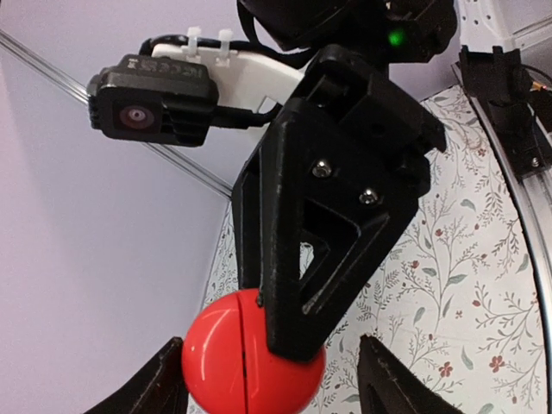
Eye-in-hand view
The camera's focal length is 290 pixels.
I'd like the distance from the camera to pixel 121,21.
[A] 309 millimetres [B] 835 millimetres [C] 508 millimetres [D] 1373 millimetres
C
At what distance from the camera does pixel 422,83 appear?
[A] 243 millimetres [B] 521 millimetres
B
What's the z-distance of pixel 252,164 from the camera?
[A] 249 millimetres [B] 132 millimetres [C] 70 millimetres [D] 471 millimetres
B
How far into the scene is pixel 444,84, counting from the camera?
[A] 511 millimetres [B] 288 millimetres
A
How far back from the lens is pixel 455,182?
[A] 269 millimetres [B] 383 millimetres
B
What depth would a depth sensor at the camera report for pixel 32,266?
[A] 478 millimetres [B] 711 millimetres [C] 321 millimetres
A
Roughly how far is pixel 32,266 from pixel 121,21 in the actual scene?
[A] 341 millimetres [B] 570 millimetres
B
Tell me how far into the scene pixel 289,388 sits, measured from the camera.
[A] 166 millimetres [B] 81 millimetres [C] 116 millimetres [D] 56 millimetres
B
